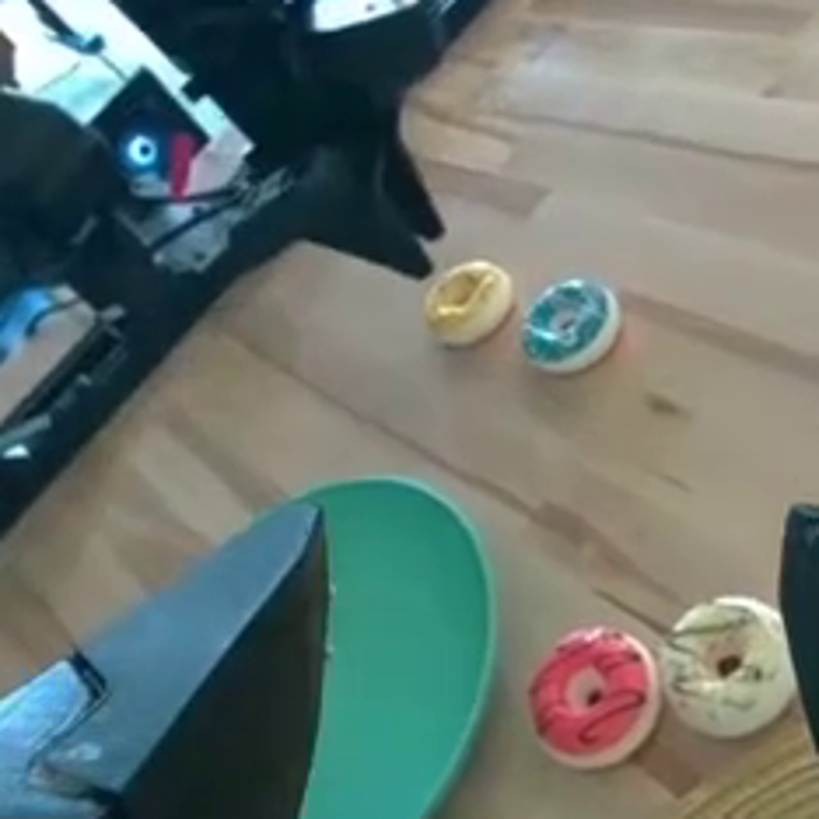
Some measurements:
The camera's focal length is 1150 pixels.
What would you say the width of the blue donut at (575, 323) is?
approx. 48 mm

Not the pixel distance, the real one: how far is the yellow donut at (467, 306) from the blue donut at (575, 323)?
approx. 73 mm

